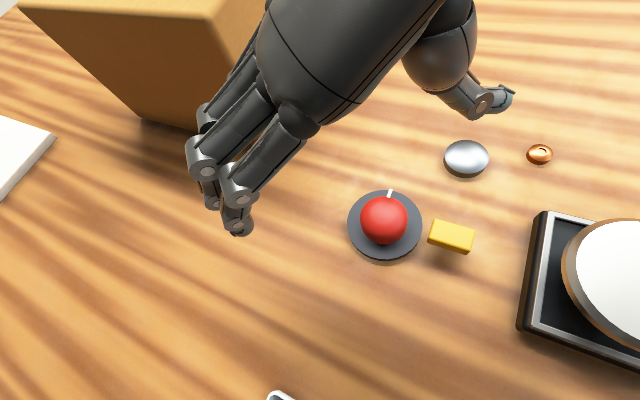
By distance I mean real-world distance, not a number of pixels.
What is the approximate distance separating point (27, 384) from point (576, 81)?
0.841m

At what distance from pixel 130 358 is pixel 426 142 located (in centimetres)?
48.2

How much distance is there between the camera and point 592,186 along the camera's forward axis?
331mm

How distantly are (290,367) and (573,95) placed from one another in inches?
19.76

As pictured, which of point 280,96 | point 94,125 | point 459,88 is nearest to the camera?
point 280,96

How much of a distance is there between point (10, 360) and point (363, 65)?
596 mm

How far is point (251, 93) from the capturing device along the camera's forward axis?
0.455 ft

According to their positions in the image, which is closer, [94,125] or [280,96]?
[280,96]

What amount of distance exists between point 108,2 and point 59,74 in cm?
59.1

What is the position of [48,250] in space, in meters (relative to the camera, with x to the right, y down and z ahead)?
(-0.445, 0.083, 0.469)

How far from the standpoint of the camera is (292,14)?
0.116 metres

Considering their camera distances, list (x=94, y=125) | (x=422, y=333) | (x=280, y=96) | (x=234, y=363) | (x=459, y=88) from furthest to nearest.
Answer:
1. (x=94, y=125)
2. (x=234, y=363)
3. (x=422, y=333)
4. (x=459, y=88)
5. (x=280, y=96)

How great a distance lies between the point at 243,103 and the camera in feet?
0.463

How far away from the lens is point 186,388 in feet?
1.085

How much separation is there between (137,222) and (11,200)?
31.3 centimetres

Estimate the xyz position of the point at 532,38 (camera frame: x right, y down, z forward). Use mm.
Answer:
(329, -250, 443)

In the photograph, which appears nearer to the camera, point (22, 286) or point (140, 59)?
point (140, 59)

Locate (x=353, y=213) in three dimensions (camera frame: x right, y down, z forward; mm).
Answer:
(43, 17, 370)

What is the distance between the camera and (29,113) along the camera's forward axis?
26.24 inches

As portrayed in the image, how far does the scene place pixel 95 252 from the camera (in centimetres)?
44.6

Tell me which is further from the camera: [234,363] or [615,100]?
[615,100]

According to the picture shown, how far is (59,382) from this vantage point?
0.367 meters

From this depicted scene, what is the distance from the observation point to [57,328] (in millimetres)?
402
